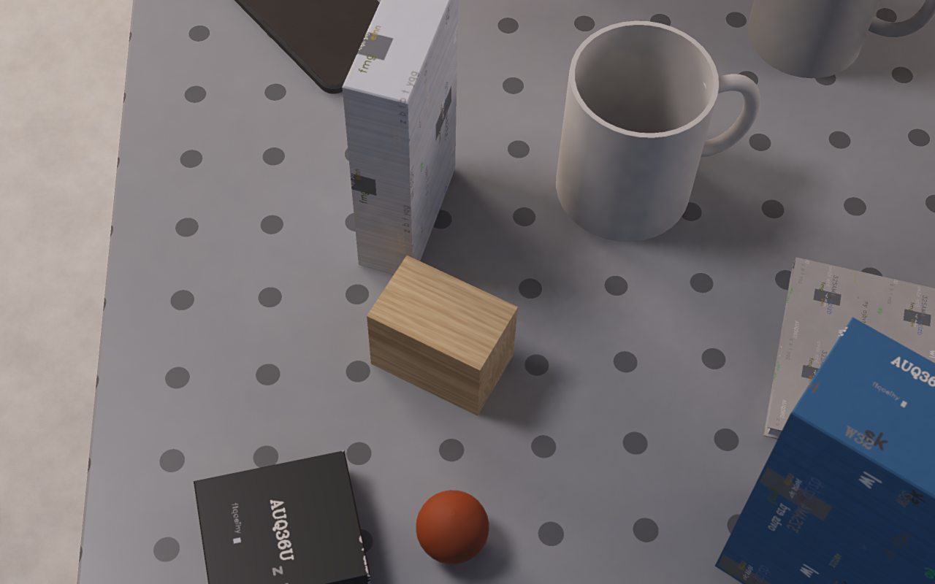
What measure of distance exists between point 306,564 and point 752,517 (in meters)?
0.23

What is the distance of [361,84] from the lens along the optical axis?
71.8cm

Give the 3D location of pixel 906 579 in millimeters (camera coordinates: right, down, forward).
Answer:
(204, 134, 652)

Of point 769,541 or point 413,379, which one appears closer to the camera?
point 769,541

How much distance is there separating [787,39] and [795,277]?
0.572ft

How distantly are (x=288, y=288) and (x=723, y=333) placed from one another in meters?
0.27

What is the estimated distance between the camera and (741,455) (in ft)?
2.64

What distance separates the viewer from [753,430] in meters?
0.81

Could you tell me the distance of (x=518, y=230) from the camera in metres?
0.88

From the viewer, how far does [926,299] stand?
84.8 centimetres

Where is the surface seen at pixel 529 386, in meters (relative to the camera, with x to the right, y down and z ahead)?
(0.037, 0.056, 0.826)

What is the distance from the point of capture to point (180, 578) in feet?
2.50

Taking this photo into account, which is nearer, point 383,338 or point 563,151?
point 383,338

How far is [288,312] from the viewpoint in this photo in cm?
84.9

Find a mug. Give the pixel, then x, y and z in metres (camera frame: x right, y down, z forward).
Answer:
(640,98), at (0.110, -0.123, 0.886)

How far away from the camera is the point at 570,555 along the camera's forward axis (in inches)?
30.44

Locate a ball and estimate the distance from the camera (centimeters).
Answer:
(452, 527), 73.9 centimeters

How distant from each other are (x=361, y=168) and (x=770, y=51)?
0.33 metres
